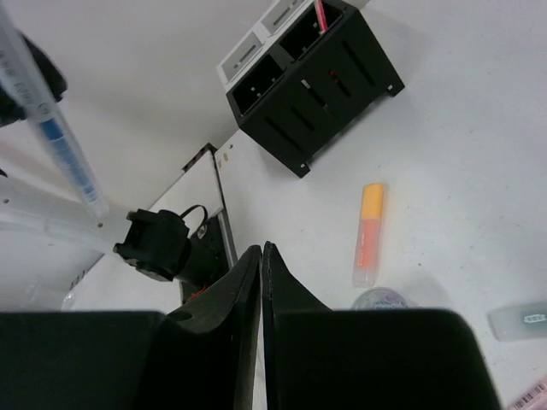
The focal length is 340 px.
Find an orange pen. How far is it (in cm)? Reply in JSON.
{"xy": [373, 192], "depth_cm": 38.0}
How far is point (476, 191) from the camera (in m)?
0.320
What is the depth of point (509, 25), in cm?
37.8
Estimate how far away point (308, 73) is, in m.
0.394
